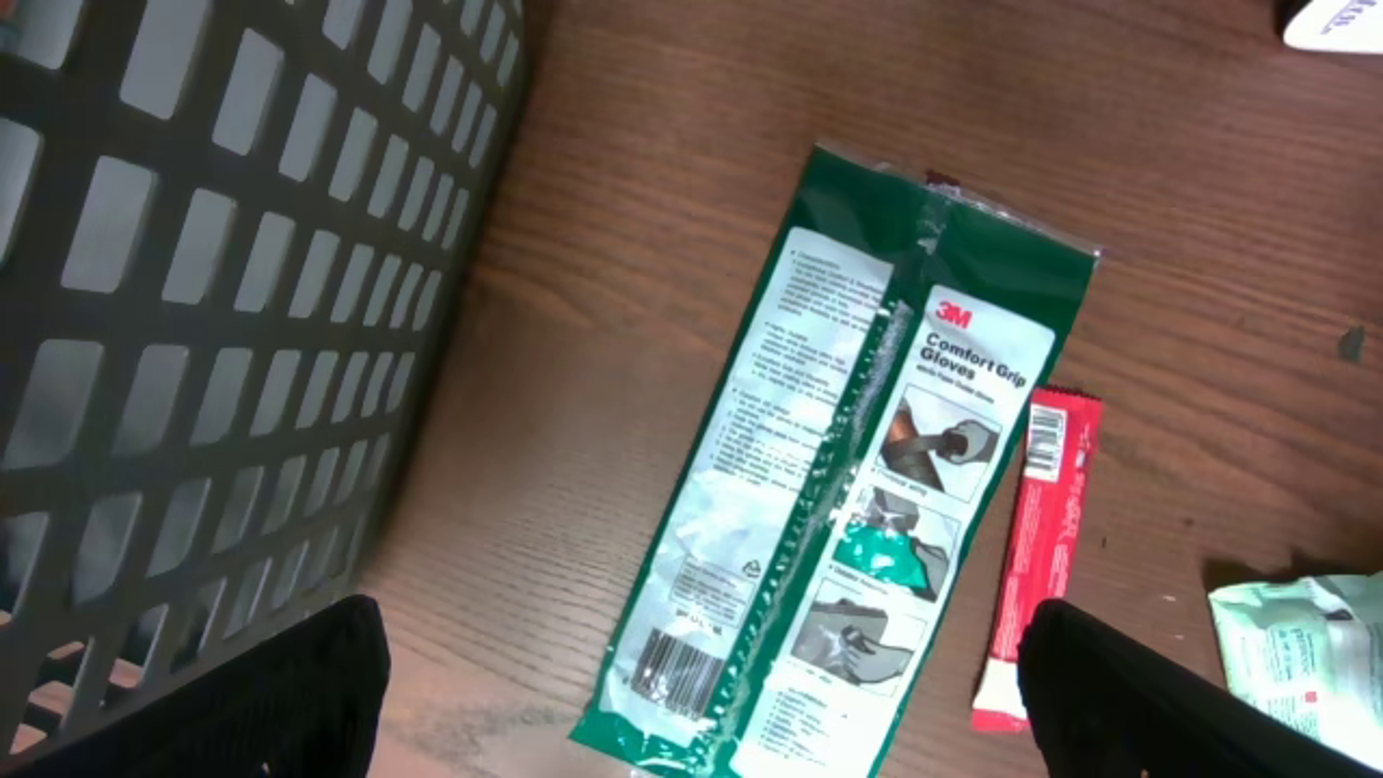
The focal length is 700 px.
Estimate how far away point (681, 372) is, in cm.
33.6
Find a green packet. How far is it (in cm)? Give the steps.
Location: (919, 292)
Endpoints: (696, 435), (967, 548)
Size in the image = sqrt((967 - 696)^2 + (548 - 435)^2) = 294 px
Real size ≈ 13.4 cm
Distance from the camera = focal length * real size / size in the image = 700 * 13.4 / 294 = 31.9 cm
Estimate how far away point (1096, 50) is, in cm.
31.9
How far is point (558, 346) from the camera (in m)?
0.342
